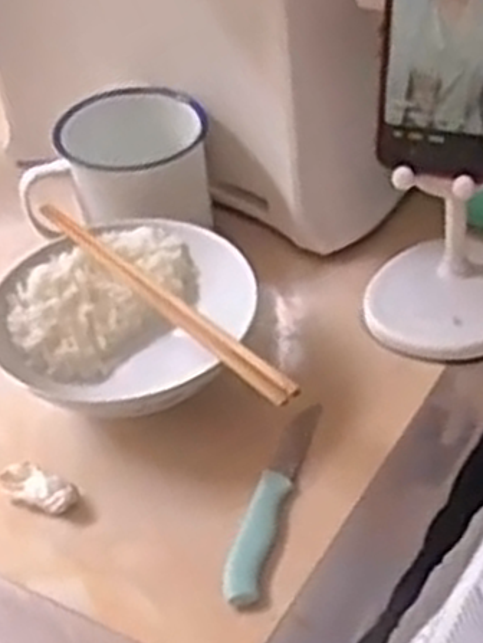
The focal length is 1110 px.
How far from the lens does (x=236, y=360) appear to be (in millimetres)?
594

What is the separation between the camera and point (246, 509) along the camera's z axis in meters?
0.60

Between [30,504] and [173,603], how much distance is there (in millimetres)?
107

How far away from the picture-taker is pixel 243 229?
2.575 feet

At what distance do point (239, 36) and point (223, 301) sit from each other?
0.17 metres

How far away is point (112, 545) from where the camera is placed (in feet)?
1.96

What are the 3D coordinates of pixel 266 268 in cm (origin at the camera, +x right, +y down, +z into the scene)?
(1.8, -3.6, 76.8)

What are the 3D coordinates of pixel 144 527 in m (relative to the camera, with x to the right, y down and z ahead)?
(-0.053, 0.112, 0.605)

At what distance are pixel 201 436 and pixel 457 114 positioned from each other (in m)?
0.23

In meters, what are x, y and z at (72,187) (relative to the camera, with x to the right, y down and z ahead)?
(-0.109, -0.086, 0.742)

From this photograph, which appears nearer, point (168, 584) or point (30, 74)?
point (168, 584)

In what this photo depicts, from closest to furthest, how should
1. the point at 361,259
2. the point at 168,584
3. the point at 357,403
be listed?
the point at 168,584 → the point at 357,403 → the point at 361,259

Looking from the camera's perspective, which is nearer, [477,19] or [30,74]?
[477,19]

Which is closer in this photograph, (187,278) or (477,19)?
(477,19)

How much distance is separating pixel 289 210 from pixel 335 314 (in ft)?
0.28

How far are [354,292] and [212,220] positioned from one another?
12.0 centimetres

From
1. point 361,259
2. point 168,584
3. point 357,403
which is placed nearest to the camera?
point 168,584

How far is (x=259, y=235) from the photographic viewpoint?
0.78 metres

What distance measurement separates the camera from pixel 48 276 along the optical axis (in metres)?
0.68

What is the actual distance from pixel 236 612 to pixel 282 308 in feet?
0.79

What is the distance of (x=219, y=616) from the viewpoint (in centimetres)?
55.5

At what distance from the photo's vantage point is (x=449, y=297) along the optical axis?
69.7 cm

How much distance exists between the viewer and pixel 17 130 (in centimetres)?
84.8
